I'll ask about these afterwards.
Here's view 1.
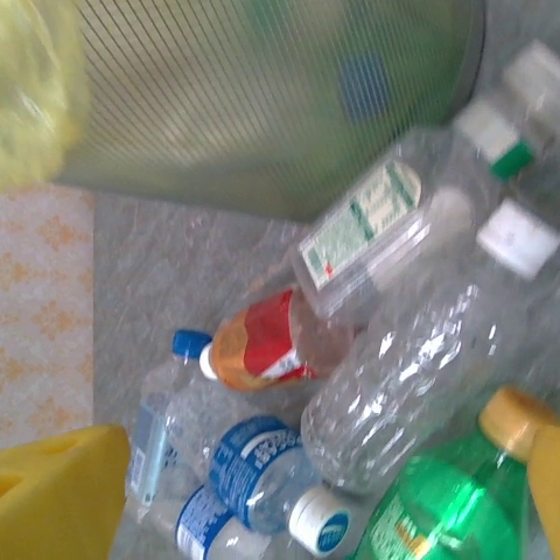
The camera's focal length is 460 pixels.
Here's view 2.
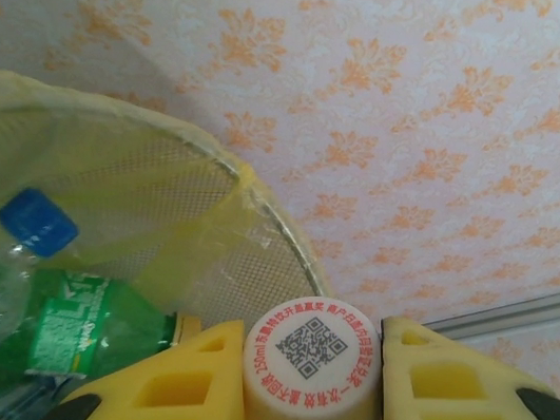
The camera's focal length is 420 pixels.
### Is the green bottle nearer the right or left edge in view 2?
left

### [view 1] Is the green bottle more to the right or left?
right

